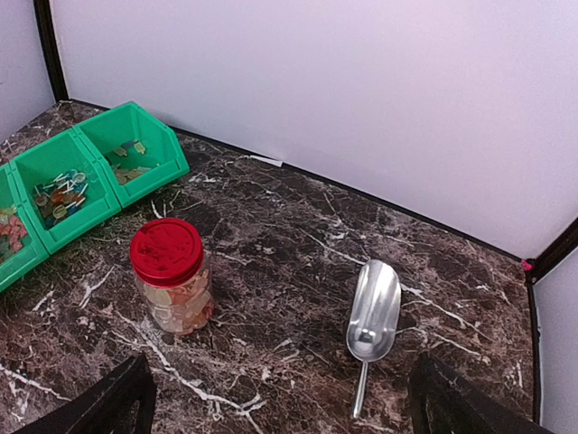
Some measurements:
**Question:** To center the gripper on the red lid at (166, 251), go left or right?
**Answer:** left

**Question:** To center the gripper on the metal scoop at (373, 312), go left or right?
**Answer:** right

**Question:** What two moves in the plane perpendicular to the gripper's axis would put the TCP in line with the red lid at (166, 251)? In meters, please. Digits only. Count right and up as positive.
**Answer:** -0.094, -0.042

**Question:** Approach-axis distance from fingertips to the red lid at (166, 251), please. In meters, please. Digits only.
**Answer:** 0.143

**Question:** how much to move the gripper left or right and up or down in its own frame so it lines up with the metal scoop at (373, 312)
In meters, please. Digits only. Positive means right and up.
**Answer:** 0.099, -0.139

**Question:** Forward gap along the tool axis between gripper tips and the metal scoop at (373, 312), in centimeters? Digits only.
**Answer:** 17.7

